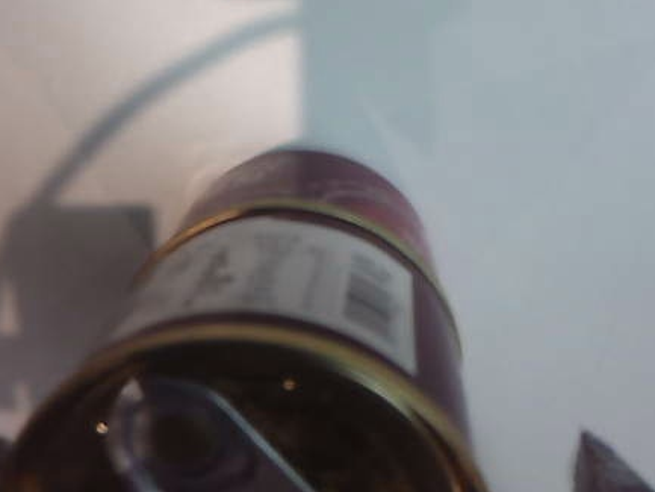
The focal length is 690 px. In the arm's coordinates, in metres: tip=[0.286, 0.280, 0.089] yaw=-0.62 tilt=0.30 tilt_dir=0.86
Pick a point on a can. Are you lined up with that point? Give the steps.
Can: at (271, 397)
Spot straight below the gripper: (295, 444)
Error right in the picture ~ -0.001 m
Error up in the picture ~ 0.017 m
Picture right, in the arm's axes = (cos(yaw), sin(yaw)) = (cos(-0.62), sin(-0.62)) = (0.814, -0.581)
Picture up, in the arm's axes = (-sin(yaw), cos(yaw)) = (0.581, 0.814)
Move = error right * picture right + error up * picture up = -0.001 * (0.814, -0.581) + 0.017 * (0.581, 0.814) = (0.009, 0.014) m
Goal = tip + move = (0.286, 0.280) + (0.009, 0.014) = (0.295, 0.294) m
Length of the move = sqrt(0.009**2 + 0.014**2) = 0.017 m
Lined up (within 0.02 m)? 0.017 < 0.02, so yes
